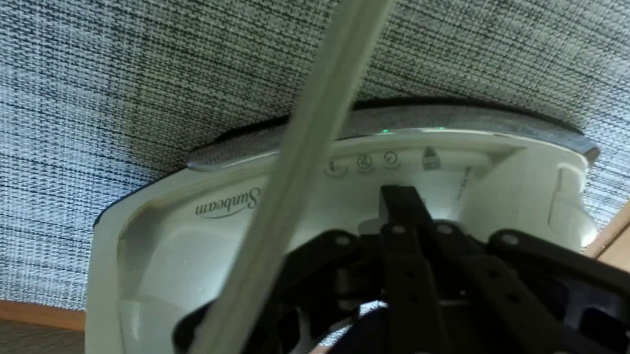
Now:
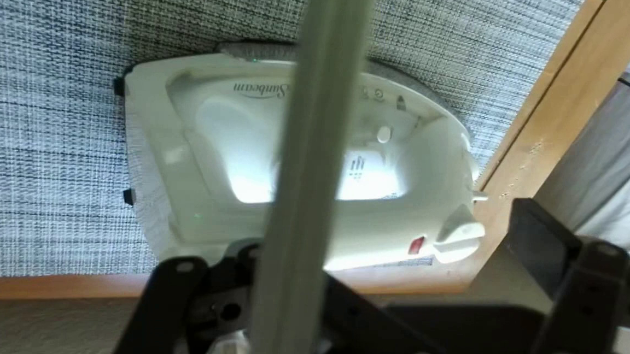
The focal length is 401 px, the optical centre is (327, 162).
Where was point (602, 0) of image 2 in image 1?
out of view
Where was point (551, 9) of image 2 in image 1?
out of view
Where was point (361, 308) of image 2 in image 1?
on the gripper
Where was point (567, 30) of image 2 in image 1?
out of view
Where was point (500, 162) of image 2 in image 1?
[607, 247]
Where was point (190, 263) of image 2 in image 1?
on the gripper
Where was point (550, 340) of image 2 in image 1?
on the gripper
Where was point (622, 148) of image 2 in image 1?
out of view
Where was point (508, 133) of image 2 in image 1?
[624, 210]
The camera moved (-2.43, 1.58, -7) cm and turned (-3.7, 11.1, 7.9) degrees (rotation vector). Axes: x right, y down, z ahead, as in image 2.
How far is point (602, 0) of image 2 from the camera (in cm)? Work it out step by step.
Match in image 1: out of view, so can't triangulate
Depth by eye ≈ 30.3 cm
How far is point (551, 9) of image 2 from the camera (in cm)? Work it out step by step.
Match in image 1: out of view, so can't triangulate
Depth by eye ≈ 29.2 cm
